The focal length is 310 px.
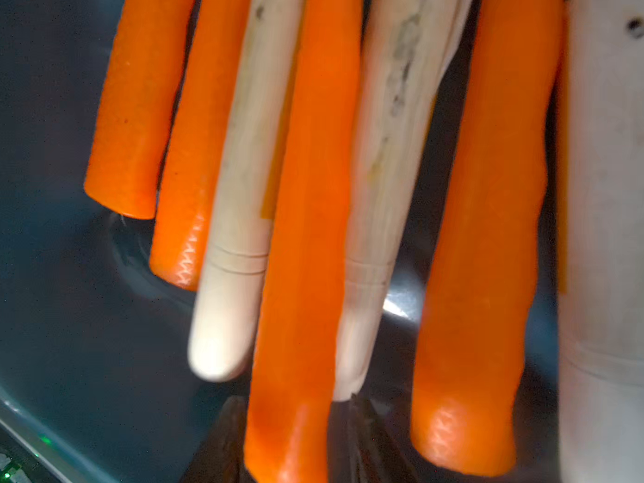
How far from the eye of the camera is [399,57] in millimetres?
78

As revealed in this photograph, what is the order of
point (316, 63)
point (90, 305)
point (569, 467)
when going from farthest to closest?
1. point (90, 305)
2. point (569, 467)
3. point (316, 63)

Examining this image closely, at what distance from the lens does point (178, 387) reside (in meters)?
0.122

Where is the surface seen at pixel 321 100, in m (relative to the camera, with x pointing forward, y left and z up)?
(0.074, 0.001, 0.031)

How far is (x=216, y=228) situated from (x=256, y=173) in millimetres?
22

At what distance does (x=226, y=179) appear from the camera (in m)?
0.094

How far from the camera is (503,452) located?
93mm

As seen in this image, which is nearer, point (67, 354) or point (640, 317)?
point (640, 317)

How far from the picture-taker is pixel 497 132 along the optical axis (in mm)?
82

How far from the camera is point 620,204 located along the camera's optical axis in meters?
0.077

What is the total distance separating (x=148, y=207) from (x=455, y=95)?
0.113m

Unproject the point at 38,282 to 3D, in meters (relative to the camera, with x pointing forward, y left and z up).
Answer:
(0.108, 0.111, -0.015)

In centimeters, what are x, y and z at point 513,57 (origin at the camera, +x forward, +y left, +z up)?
(8.0, -4.4, 4.0)

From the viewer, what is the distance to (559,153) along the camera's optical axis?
0.287 ft

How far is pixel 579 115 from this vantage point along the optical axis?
8.1 cm

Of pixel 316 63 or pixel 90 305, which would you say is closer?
pixel 316 63

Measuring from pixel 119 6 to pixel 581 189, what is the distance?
155 mm

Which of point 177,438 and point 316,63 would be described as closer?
point 316,63

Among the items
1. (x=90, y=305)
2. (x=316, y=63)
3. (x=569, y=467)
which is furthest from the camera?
(x=90, y=305)

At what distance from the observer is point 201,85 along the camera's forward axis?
0.096m

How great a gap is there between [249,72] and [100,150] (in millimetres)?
72

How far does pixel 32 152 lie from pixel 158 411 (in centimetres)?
10.0

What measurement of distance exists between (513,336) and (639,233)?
0.033 m
